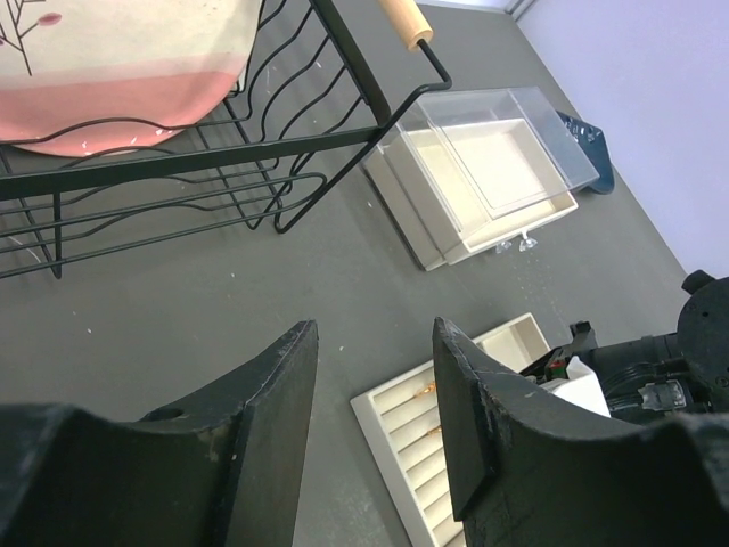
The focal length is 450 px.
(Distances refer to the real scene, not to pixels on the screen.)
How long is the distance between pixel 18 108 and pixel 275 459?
1.026ft

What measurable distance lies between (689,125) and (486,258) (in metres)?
0.55

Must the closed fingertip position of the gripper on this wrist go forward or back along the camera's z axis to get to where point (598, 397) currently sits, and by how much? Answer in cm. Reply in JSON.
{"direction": "forward", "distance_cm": 8.5}

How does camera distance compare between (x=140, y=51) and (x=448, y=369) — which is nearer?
(x=448, y=369)

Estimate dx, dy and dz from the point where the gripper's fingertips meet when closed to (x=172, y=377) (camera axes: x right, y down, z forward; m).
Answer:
(-0.134, 0.051, 0.150)

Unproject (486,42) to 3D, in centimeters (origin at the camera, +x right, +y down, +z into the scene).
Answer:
(20.1, -39.8, 76.0)

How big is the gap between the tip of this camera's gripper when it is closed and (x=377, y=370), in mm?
241

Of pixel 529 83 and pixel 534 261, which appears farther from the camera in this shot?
pixel 529 83

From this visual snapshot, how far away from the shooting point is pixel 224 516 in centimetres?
6.8

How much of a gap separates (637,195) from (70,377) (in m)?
0.93

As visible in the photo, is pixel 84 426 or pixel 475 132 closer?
pixel 84 426

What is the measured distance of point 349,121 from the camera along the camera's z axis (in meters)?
0.50

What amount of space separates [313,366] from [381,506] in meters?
0.24

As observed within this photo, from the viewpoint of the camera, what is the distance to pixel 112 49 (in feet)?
0.94

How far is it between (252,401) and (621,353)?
0.28 meters

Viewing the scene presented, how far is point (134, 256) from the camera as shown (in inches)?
12.54

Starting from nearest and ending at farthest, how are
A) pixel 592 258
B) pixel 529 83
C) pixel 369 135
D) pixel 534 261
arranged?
1. pixel 369 135
2. pixel 534 261
3. pixel 592 258
4. pixel 529 83

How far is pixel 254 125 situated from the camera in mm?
423

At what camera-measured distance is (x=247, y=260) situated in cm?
36.3

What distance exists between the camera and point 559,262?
0.59m

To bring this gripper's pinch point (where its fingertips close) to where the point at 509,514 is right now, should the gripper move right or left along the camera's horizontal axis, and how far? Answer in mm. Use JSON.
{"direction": "right", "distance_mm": 20}

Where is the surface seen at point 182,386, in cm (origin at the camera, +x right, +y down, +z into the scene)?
(-12.7, 7.6, 29.9)

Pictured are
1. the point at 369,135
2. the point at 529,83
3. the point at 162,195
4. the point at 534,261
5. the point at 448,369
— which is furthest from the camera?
the point at 529,83

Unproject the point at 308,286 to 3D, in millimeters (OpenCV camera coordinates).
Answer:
(-53, 11, 382)

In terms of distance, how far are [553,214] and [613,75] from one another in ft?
1.65

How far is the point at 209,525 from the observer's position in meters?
0.06

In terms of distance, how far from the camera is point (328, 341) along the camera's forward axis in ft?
1.21
